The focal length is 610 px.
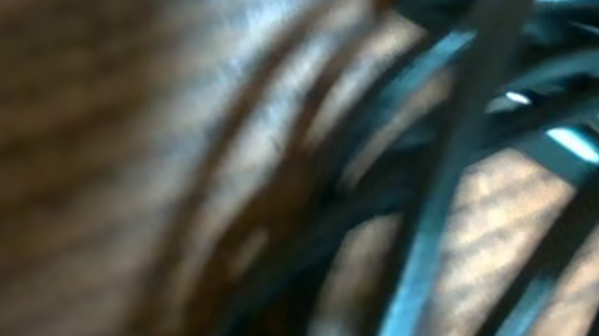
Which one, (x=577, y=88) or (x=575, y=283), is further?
(x=575, y=283)

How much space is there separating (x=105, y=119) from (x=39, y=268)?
2.1 centimetres

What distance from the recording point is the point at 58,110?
7.8cm

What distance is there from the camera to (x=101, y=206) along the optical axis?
8.4 cm

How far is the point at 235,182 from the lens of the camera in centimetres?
8.8

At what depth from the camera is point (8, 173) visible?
79 millimetres

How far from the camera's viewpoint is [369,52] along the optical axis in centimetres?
8.8

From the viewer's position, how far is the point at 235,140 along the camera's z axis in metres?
0.086

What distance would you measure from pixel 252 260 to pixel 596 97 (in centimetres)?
5.8

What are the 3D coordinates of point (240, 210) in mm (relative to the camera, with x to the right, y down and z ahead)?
(-8, 6, 90)

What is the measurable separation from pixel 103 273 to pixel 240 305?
1.9 centimetres

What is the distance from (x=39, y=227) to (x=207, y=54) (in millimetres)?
30

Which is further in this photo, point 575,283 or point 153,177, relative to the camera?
point 575,283

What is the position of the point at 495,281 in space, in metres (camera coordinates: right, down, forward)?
(0.037, 0.021, 0.110)

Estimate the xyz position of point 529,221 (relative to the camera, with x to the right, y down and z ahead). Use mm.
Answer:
(43, 10, 108)

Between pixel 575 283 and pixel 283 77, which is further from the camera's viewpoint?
pixel 575 283

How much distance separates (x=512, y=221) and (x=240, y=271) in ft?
0.162

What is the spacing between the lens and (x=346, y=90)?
0.290 feet

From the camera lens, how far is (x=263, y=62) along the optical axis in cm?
8.4

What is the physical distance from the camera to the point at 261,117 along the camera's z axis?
0.283 feet
